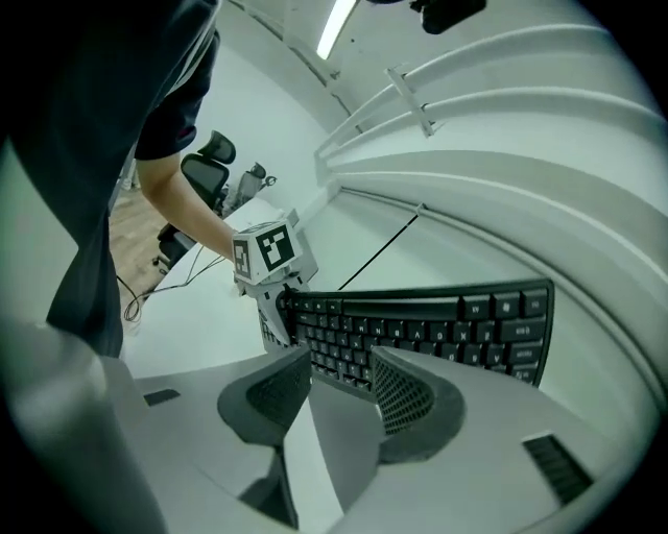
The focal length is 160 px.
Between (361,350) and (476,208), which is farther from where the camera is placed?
(476,208)

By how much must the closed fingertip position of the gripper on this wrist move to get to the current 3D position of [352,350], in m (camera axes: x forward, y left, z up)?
(0.054, -0.027, -0.039)

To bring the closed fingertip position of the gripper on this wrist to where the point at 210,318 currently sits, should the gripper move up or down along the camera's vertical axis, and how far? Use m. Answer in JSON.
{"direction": "down", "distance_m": 0.111}

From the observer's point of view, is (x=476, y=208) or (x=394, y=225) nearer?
(x=476, y=208)

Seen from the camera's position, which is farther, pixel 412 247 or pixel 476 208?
pixel 412 247

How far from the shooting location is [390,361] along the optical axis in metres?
0.080

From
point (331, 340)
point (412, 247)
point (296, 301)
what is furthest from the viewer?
point (412, 247)

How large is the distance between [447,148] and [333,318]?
3.017 feet

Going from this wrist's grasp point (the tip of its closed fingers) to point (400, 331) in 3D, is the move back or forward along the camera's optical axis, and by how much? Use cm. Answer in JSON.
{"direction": "forward", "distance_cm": 2.5}

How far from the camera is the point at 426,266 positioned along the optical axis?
70.9 cm

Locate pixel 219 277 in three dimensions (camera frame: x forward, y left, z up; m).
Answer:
(0.553, 0.458, -0.046)

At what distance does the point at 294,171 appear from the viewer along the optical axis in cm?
200.0

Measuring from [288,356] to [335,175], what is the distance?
2.331 m

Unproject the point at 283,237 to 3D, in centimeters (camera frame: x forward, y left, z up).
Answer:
(21.1, 7.0, 4.1)

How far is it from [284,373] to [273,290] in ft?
0.577

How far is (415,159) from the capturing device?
77.6 centimetres

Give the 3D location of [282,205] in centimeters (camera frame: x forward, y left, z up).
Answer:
(212.2, 74.1, 86.7)

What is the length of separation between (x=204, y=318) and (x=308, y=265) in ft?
1.947

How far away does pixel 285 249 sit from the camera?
215 millimetres

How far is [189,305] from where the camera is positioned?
37.7 centimetres

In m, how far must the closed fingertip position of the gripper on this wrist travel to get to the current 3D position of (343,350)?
0.077

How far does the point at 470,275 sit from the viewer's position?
54.7 centimetres

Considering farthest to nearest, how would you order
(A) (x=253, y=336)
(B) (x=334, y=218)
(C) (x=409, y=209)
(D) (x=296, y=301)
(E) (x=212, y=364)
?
(B) (x=334, y=218), (C) (x=409, y=209), (A) (x=253, y=336), (E) (x=212, y=364), (D) (x=296, y=301)

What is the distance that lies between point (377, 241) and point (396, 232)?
0.451ft

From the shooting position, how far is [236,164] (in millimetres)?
1642

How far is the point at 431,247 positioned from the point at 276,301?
80.1 cm

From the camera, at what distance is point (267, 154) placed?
1757mm
